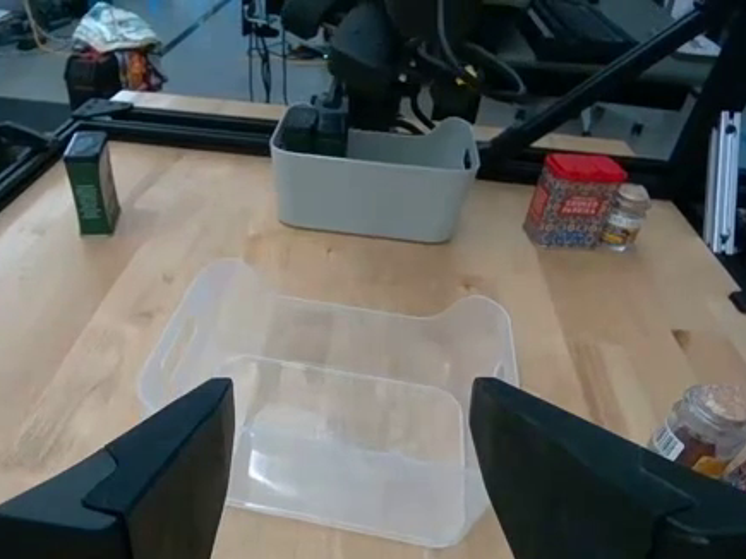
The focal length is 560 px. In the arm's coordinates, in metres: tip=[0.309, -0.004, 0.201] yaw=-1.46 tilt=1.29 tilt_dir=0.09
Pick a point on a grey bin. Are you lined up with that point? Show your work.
Grey bin: at (390, 191)
Where the gripper would land if lowered vertically: below the picture
Gap right in the picture ≈ 0.081 m
Gap up in the picture ≈ 0.402 m
Picture right, in the arm's axes = (cos(yaw), sin(yaw)) = (cos(-1.46), sin(-1.46)) = (0.111, -0.994)
Picture up, in the arm's axes = (-sin(yaw), cos(yaw)) = (0.994, 0.111)
Move = gap right × picture right + gap up × picture up = 0.081 × (0.111, -0.994) + 0.402 × (0.994, 0.111) = (0.409, -0.036) m
New position = tip + move = (0.309, -0.004) + (0.409, -0.036) = (0.718, -0.040) m
Distance to move = √(0.409² + (-0.036)²) = 0.411 m
Lined up (within 0.02 m)? 0.411 ≥ 0.02, so no
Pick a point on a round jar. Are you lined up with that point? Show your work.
Round jar: at (710, 426)
Where the gripper would land if lowered vertically: below the picture
Gap right in the picture ≈ 0.237 m
Gap up in the picture ≈ 0.144 m
Picture right, in the arm's axes = (cos(yaw), sin(yaw)) = (cos(-1.46), sin(-1.46)) = (0.111, -0.994)
Picture up, in the arm's axes = (-sin(yaw), cos(yaw)) = (0.994, 0.111)
Move = gap right × picture right + gap up × picture up = 0.237 × (0.111, -0.994) + 0.144 × (0.994, 0.111) = (0.169, -0.220) m
New position = tip + move = (0.309, -0.004) + (0.169, -0.220) = (0.478, -0.224) m
Distance to move = √(0.169² + (-0.220)²) = 0.277 m
Lined up (within 0.02 m)? 0.277 ≥ 0.02, so no
